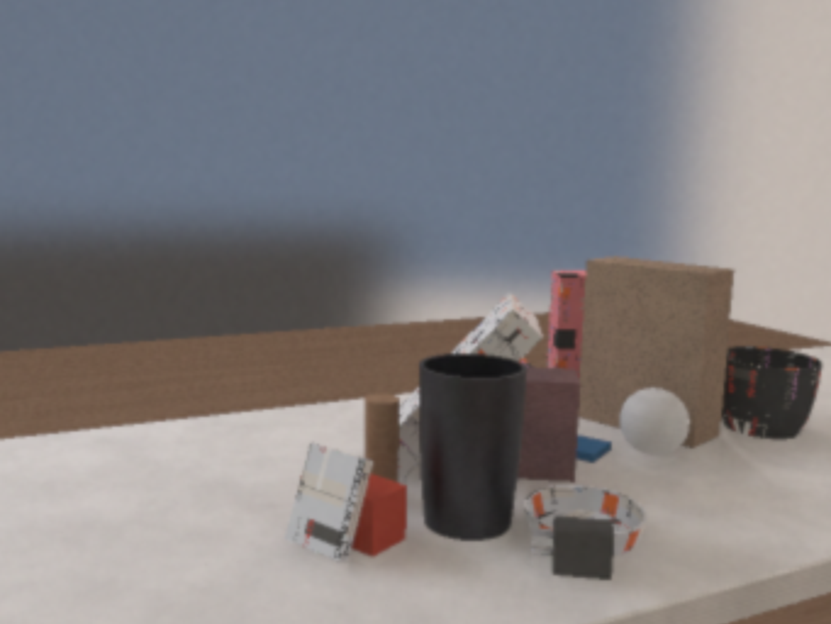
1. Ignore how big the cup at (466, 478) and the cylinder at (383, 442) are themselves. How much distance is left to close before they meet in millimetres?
28 mm
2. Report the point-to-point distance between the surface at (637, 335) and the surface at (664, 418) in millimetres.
115 mm
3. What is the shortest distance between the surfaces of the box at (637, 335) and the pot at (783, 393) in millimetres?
15 mm
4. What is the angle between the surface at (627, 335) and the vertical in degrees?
0 deg
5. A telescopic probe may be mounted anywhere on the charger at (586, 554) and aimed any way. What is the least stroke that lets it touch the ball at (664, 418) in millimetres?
227 mm
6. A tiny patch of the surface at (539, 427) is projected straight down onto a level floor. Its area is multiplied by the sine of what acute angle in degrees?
0 deg
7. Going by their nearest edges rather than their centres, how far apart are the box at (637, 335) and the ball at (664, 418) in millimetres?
12 mm
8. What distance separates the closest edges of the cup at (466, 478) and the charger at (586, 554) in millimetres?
42 mm
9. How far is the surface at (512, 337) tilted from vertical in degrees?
0 deg
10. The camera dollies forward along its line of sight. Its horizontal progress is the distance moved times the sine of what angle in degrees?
80 deg
